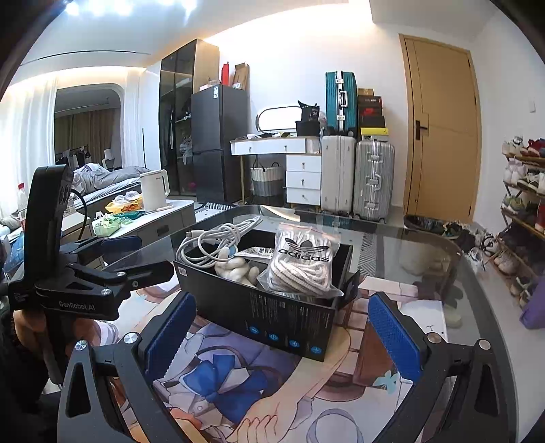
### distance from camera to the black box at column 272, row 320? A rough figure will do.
It's about 18 cm away.

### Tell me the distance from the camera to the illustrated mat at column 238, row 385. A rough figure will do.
15 cm from the camera.

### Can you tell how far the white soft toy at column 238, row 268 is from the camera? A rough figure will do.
That's 21 cm.

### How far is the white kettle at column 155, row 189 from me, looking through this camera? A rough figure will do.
That's 100 cm.

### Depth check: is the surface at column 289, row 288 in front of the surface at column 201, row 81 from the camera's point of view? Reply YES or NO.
YES.

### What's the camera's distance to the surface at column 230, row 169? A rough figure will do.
Maybe 224 cm.

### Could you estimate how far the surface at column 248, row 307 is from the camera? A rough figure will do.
Estimated at 18 cm.

